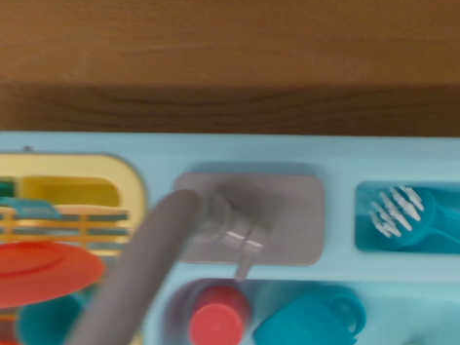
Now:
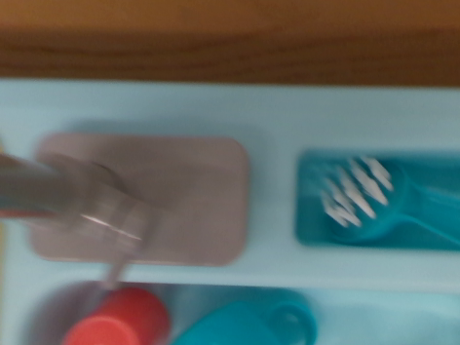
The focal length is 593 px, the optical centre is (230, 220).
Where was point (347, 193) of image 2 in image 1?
[390, 213]
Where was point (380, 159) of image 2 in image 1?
[414, 188]
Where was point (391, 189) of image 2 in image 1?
[423, 210]
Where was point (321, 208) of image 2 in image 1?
[371, 223]
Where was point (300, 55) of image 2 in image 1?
[343, 104]
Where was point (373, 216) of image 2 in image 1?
[410, 229]
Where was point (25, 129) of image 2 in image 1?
[161, 170]
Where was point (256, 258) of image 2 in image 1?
[328, 261]
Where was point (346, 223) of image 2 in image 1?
[389, 234]
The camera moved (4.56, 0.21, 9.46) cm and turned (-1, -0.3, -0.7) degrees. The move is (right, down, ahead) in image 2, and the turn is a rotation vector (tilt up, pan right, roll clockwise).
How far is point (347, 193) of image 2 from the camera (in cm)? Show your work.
Match in image 1: (390, 213)
Lens distortion: small
With the camera's turn undone = (390, 213) rotated by (1, 0.3, 0.7) degrees = (394, 205)
Disparity in x = 394 - 347 = 47 px
Pixels from centre = 394 - 230 = 164 px
Depth = (focal length * move right - pixels from centre * move ahead) / disparity = (593 * 4.56 - 164 * 9.46) / 47 = (2704.08 - 1551.44) / 47 = 1152.64 / 47 = 24.5 cm
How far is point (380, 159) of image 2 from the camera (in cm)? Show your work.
Match in image 1: (414, 188)
Lens distortion: small
With the camera's turn undone = (414, 188) rotated by (1, 0.3, 0.7) degrees = (418, 180)
Disparity in x = 418 - 380 = 38 px
Pixels from centre = 418 - 230 = 188 px
Depth = (focal length * move right - pixels from centre * move ahead) / disparity = (593 * 4.56 - 188 * 9.46) / 38 = (2704.08 - 1778.48) / 38 = 925.6 / 38 = 24.4 cm
